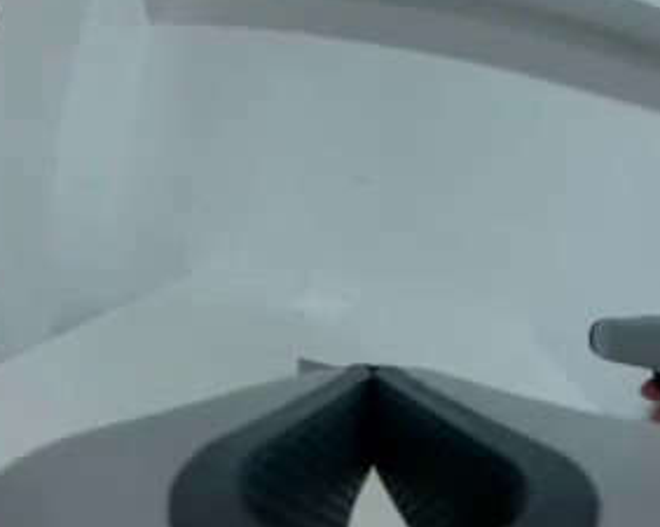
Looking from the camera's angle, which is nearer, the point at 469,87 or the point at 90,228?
the point at 469,87

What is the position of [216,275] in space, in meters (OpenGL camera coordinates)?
(-0.255, -0.030, -0.798)

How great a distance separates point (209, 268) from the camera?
31.38 inches

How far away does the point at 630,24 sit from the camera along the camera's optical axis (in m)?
0.462

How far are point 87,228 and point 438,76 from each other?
0.837m

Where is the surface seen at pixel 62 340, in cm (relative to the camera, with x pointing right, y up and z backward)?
(-37.6, -12.0, -45.3)

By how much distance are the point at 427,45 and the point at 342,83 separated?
7.68 inches

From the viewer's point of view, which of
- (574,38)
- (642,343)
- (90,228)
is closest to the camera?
(642,343)

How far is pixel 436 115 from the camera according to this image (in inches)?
25.38

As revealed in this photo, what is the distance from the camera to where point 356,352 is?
592 mm

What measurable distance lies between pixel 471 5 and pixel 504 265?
1.863ft

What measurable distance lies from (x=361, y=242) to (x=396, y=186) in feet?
0.449

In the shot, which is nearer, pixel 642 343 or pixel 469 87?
pixel 642 343

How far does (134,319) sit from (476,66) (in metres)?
0.792

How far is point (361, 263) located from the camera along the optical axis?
736mm

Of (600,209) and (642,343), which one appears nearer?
(642,343)

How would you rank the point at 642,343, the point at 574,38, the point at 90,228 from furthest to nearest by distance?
the point at 90,228 > the point at 574,38 > the point at 642,343

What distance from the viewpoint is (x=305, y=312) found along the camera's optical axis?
0.711m

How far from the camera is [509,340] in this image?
69.2 cm

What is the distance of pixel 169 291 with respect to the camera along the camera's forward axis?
2.253 ft

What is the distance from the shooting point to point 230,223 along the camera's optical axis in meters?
0.766

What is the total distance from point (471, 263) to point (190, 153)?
2.156 feet

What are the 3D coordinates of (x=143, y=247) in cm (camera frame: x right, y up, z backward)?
(-44.6, 2.8, -81.7)
